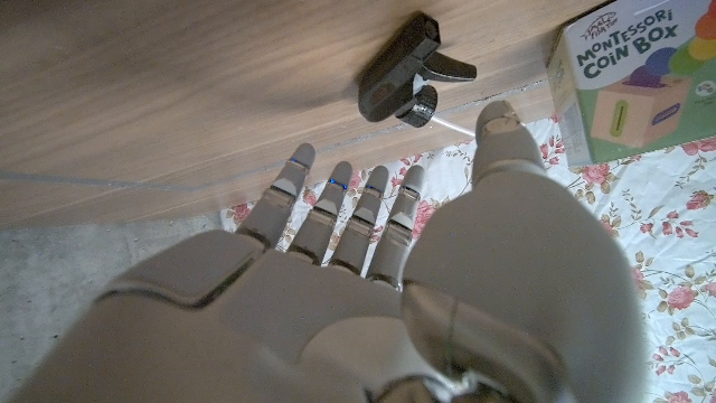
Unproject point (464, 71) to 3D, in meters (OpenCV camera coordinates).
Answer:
(0.067, -0.084, 0.163)

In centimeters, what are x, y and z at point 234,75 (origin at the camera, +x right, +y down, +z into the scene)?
(-7.6, -7.3, 14.7)

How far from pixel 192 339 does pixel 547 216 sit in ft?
0.252

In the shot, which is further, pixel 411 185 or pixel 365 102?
pixel 365 102

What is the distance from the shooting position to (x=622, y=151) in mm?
171

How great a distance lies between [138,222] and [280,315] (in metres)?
0.629

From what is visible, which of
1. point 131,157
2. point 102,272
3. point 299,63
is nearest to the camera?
point 299,63

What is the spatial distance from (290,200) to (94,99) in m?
0.123

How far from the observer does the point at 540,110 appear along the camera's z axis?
44.7cm

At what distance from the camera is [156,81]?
13.6cm

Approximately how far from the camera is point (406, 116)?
0.191 meters

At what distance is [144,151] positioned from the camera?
21.4cm

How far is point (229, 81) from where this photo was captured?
151mm

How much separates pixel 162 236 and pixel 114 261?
0.107 m

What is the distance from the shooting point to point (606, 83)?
0.168 metres

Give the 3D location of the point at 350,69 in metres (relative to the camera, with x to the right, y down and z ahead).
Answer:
(-0.008, -0.089, 0.172)

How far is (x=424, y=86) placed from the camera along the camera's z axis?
183mm

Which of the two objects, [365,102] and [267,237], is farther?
[365,102]

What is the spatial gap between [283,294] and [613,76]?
0.777ft

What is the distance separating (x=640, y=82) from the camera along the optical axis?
0.160 m

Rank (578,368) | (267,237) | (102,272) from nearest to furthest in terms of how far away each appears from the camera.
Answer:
(578,368), (267,237), (102,272)

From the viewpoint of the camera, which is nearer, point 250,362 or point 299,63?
point 250,362

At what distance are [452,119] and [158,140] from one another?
339mm
